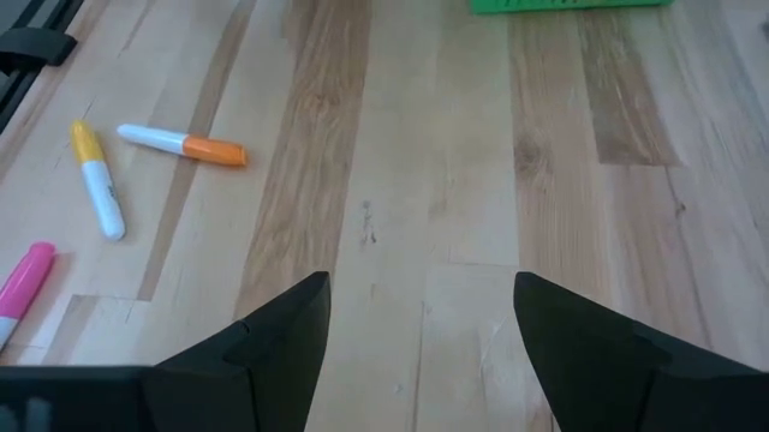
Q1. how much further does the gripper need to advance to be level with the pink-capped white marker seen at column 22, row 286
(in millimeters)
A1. Approx. 69 mm.

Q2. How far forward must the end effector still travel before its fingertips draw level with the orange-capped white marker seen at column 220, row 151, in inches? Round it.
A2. Approx. 5 in.

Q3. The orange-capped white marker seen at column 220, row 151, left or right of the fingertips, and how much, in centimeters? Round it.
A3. Left 10 cm.

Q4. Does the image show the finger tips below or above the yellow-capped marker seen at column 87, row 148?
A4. Below.

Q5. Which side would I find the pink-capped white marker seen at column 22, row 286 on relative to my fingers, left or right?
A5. Left.

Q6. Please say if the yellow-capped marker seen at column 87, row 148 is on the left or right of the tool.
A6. Left.

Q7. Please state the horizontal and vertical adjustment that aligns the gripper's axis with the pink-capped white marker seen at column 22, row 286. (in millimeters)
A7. Left 189 mm, down 42 mm.

